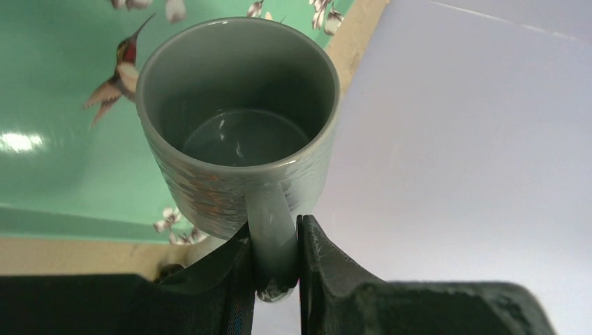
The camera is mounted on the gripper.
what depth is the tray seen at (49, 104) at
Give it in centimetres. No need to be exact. about 17 centimetres
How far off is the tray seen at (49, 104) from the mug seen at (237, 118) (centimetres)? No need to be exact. about 11 centimetres
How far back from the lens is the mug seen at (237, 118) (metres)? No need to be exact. about 0.19 metres
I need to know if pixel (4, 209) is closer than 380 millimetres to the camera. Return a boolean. true
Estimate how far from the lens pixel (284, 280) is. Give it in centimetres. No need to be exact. about 11 centimetres
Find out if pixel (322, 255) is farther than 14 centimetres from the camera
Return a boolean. false
